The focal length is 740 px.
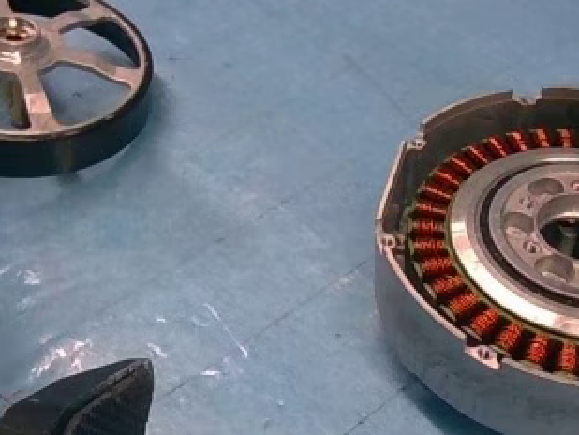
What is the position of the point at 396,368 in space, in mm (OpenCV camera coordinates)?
(29, 40, 195)

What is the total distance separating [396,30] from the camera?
30.4 cm

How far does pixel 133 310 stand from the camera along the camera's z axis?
20.8cm

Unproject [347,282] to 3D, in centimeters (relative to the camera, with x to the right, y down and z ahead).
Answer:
(1.7, 1.9, 21.5)

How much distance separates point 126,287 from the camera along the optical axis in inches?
8.39

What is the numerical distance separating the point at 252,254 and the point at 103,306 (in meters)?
0.045

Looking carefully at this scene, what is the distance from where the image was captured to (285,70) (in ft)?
0.929

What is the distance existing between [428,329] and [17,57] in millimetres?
156

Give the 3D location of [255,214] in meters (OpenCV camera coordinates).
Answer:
(-0.010, 0.000, 0.233)

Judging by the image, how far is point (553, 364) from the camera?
6.35 inches

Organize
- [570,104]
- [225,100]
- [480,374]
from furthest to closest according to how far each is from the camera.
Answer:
[225,100] → [570,104] → [480,374]

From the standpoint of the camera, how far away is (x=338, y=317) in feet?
0.678

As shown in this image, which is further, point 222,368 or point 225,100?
point 225,100

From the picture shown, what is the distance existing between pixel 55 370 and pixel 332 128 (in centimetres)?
12.3

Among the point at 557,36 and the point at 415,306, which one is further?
the point at 557,36

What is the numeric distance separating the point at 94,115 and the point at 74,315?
0.265 ft

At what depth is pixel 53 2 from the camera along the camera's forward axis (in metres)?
0.271

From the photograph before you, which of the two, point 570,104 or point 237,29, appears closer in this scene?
point 570,104

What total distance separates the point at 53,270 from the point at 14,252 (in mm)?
14

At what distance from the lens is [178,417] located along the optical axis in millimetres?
186

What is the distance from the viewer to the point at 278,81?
0.278 m

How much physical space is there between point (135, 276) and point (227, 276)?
0.026 metres

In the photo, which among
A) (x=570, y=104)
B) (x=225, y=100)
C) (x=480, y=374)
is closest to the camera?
(x=480, y=374)
